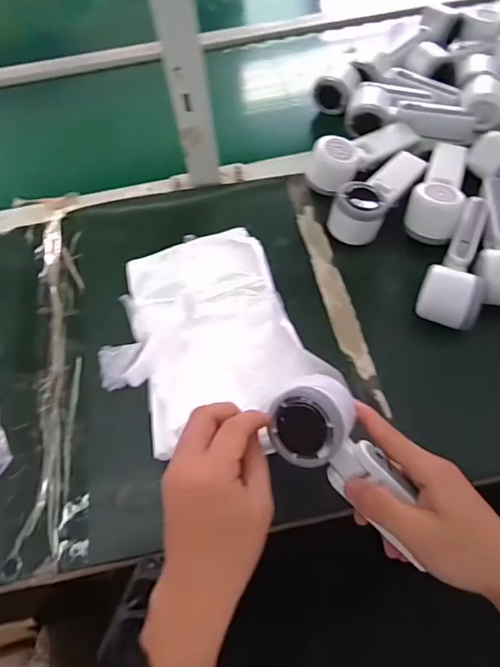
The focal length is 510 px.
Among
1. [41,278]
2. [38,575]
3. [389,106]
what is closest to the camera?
[38,575]

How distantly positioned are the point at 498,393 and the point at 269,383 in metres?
0.323

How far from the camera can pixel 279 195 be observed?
0.640m

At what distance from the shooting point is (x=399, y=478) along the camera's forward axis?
39.5 cm

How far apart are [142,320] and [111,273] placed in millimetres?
115

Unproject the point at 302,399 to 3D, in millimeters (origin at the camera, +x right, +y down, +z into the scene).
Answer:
(39, 45, 388)

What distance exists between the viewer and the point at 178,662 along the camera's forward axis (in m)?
0.342

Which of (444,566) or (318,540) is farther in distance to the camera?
(318,540)

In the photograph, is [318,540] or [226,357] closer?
[226,357]

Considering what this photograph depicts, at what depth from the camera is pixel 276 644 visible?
0.645 metres

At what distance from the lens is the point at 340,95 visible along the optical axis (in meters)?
0.686

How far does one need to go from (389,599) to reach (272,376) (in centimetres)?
31.3

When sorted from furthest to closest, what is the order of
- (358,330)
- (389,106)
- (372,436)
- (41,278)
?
(389,106), (41,278), (358,330), (372,436)

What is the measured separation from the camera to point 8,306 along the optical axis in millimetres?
594

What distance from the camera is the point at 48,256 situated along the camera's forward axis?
0.616 m

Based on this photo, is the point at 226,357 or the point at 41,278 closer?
the point at 226,357

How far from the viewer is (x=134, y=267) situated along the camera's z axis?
0.535 m

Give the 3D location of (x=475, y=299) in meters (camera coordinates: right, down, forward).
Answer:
(0.223, -0.038, 0.505)

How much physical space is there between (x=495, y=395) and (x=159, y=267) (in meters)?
0.410

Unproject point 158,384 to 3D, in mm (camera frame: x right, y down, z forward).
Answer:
(-84, 43, 476)

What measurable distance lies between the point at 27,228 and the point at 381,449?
1.668ft

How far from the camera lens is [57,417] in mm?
525

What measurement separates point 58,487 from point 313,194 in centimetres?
43.0
